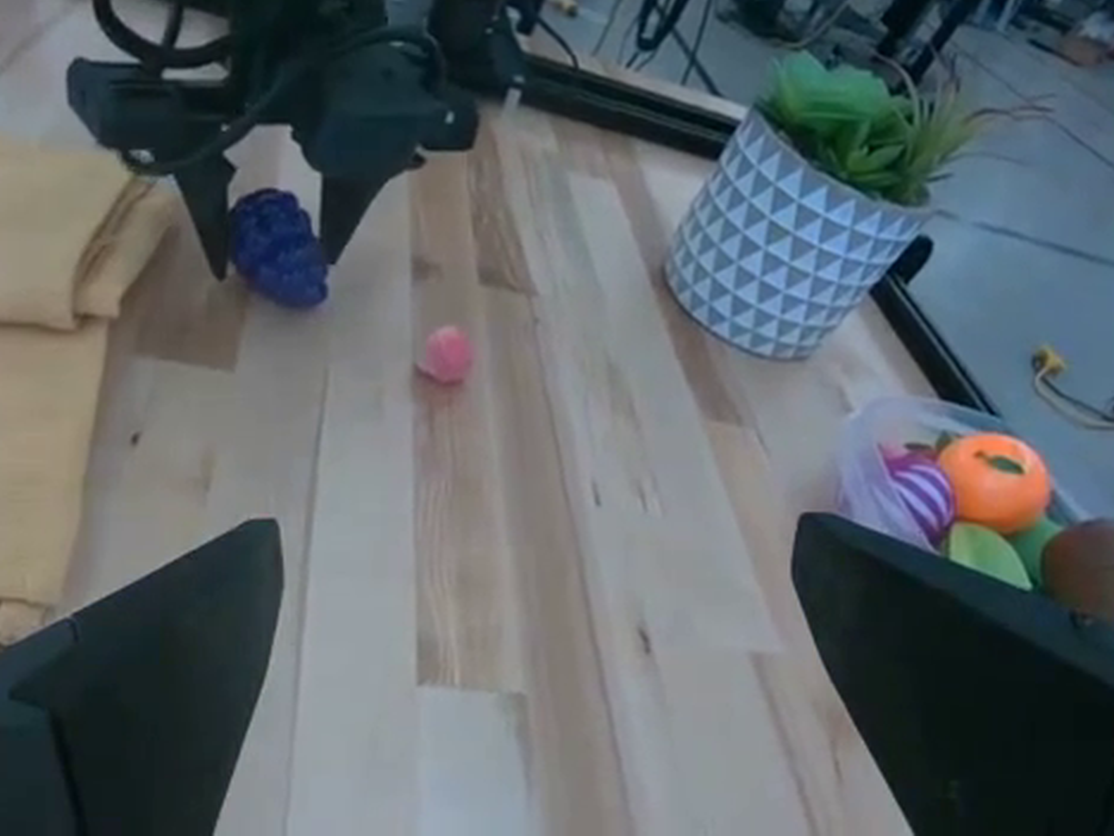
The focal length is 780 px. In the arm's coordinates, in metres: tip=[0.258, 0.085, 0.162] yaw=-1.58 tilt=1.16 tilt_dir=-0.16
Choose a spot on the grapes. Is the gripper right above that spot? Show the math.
Grapes: at (279, 246)
Spot straight below the gripper: below the picture
Error right in the picture ≈ -0.058 m
Error up in the picture ≈ 0.263 m
Picture right, in the arm's axes = (cos(yaw), sin(yaw)) = (cos(-1.58), sin(-1.58)) = (-0.009, -1.000)
Picture up, in the arm's axes = (-sin(yaw), cos(yaw)) = (1.000, -0.009)
Move = error right × picture right + error up × picture up = -0.058 × (-0.009, -1.000) + 0.263 × (1.000, -0.009) = (0.264, 0.056) m
New position = tip + move = (0.258, 0.085) + (0.264, 0.056) = (0.522, 0.141) m
Length of the move = √(0.264² + 0.056²) = 0.270 m
Lined up (within 0.02 m)? 0.270 ≥ 0.02, so no
